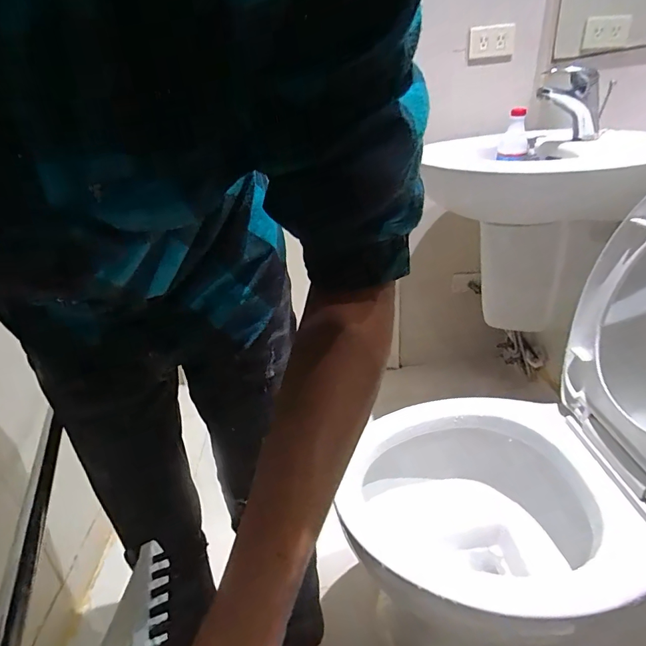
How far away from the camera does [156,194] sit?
0.194 m

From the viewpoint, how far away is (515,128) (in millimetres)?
929

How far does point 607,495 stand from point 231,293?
601mm

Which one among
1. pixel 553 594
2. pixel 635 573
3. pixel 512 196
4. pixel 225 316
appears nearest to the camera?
pixel 225 316

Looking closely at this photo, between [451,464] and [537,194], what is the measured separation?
2.112 ft

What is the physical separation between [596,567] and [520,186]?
784 millimetres

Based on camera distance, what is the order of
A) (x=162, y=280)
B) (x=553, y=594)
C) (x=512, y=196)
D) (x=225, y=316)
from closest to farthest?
(x=162, y=280) → (x=225, y=316) → (x=553, y=594) → (x=512, y=196)

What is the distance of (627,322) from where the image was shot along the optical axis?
64.7 centimetres

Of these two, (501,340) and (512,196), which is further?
(501,340)

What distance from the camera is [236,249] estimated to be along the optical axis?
40.7 centimetres

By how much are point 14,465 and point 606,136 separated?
51.36 inches

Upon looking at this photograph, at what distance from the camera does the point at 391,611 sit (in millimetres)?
787

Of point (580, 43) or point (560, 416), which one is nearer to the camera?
point (560, 416)

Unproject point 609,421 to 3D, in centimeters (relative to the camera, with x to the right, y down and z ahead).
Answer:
(42.2, 14.5, 61.5)

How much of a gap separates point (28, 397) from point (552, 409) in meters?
0.921

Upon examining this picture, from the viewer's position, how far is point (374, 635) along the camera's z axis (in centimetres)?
76.9

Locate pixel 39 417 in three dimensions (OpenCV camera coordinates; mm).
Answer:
(-510, 171, 743)

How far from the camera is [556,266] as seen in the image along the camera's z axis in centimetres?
92.4

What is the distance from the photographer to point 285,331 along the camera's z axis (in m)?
0.478

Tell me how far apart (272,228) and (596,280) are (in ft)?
1.712

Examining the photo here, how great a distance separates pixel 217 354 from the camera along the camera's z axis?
44.2 cm

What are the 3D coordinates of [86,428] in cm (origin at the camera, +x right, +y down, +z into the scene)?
(-25.0, 11.2, 43.7)

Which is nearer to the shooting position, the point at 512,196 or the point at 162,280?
the point at 162,280
